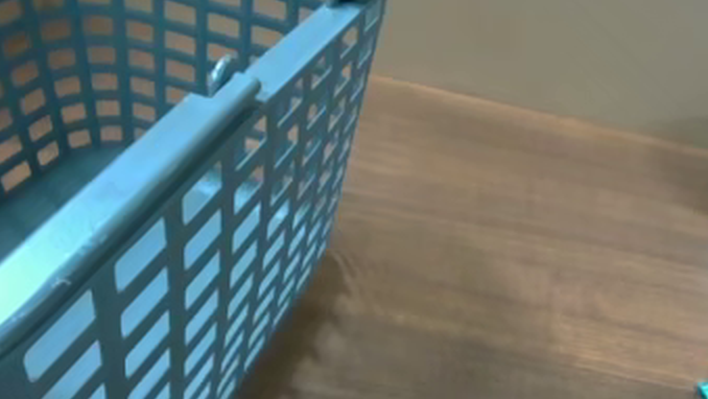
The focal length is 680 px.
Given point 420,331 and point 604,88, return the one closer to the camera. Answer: Point 420,331.
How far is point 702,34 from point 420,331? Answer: Approximately 0.466 metres.
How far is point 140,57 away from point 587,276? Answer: Approximately 0.410 metres.
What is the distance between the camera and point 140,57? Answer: Approximately 0.549 metres.
